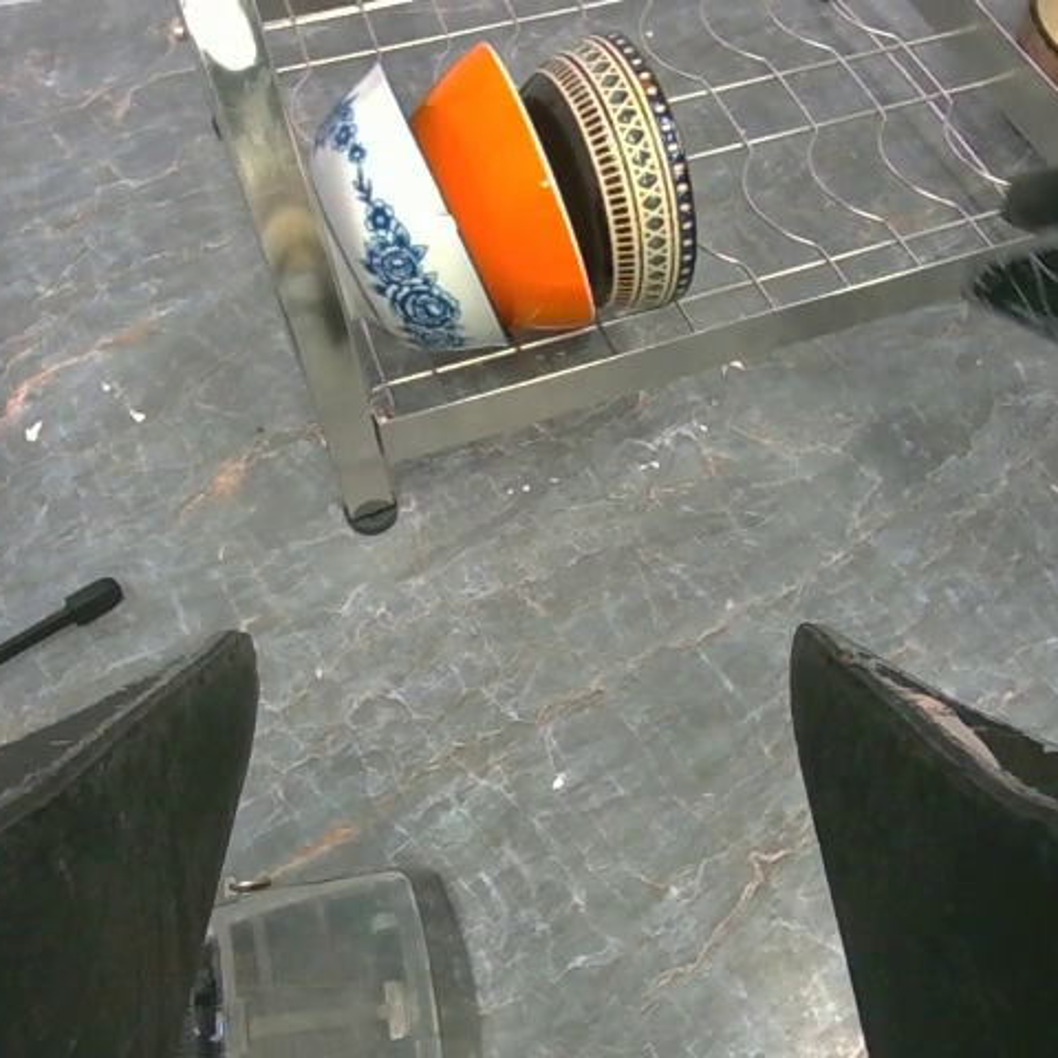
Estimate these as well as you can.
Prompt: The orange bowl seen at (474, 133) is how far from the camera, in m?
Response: approximately 0.339 m

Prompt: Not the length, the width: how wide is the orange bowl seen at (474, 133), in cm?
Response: approximately 3.7 cm

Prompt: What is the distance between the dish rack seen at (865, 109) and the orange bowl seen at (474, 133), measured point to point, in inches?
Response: approximately 12.6 in

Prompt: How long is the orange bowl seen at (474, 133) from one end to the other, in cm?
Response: approximately 10.2 cm

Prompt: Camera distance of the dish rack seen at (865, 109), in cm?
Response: approximately 55.1 cm

